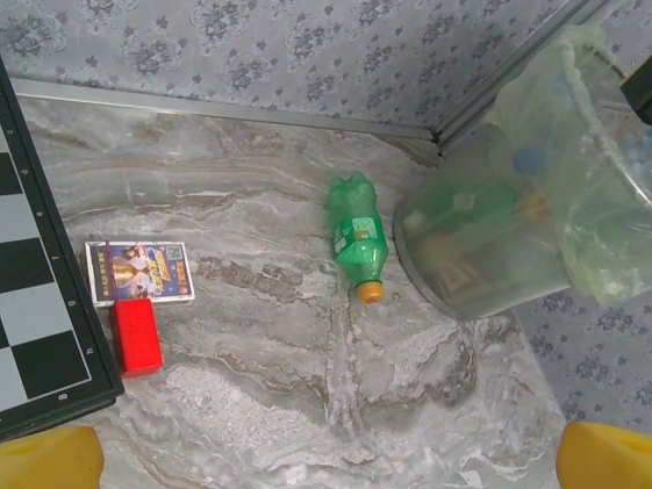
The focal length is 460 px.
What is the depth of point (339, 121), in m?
0.697
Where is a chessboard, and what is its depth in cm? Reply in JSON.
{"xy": [29, 366], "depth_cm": 31.2}
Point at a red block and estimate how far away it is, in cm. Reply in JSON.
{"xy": [137, 345], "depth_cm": 36.7}
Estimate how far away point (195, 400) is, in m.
0.404
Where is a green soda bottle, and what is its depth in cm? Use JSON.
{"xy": [359, 246], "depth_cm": 52.2}
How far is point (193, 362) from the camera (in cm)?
41.6
